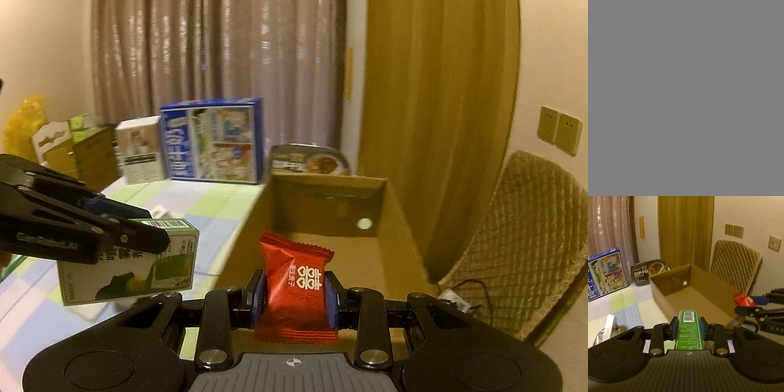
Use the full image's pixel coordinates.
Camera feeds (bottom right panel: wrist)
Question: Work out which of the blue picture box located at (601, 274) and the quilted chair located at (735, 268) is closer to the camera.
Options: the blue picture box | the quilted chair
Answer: the blue picture box

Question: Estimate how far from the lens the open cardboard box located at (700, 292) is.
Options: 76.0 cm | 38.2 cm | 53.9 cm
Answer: 53.9 cm

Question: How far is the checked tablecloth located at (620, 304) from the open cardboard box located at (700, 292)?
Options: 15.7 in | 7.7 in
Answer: 15.7 in

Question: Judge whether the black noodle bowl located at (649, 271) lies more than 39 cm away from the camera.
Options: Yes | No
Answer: Yes

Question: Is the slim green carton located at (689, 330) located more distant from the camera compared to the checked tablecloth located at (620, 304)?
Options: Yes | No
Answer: No

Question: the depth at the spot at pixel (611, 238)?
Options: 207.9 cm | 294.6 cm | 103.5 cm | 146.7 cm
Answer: 103.5 cm

